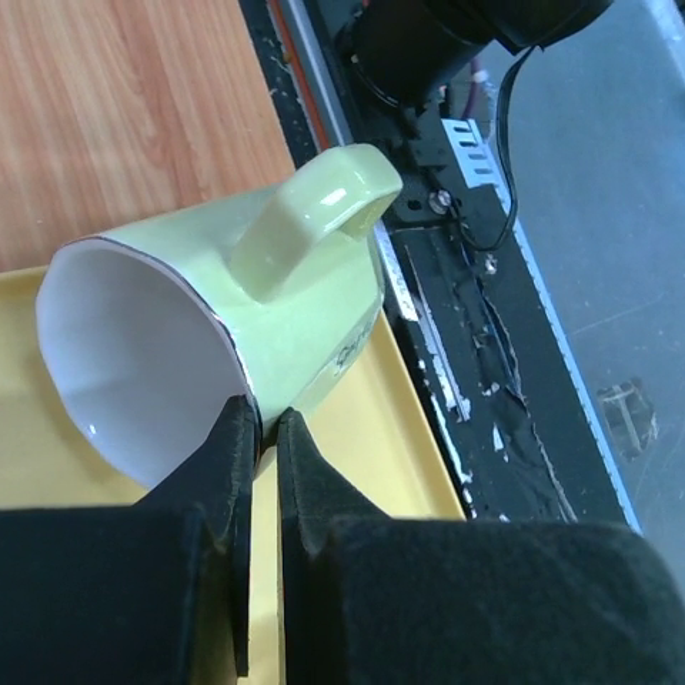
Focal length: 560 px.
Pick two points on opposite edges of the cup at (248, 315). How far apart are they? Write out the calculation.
Real size ≈ 11.1 cm
Edges: (54, 385), (380, 268)
Size in pixels = sqrt((380 - 54)^2 + (385 - 268)^2) = 346 px
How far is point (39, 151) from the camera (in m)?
0.23
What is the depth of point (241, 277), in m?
0.14
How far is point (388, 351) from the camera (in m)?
0.27
